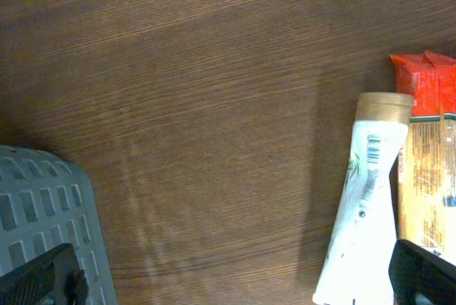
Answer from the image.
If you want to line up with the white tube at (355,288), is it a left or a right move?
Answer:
right
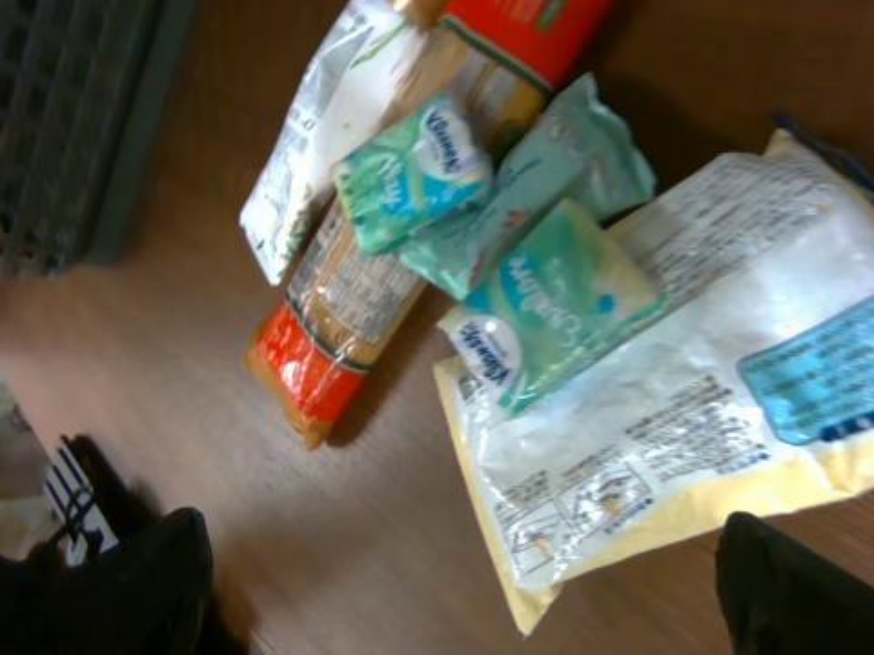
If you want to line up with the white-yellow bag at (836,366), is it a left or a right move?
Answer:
right
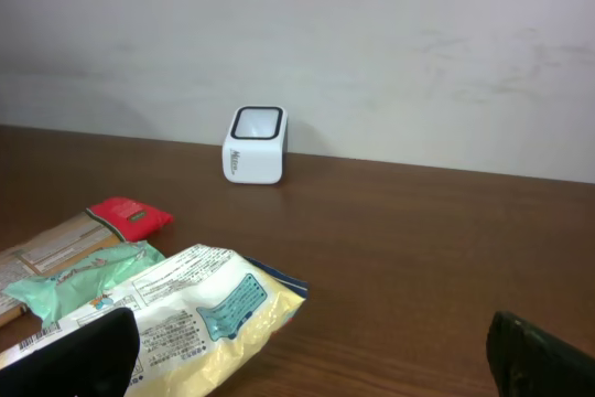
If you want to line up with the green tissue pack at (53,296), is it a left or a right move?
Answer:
left
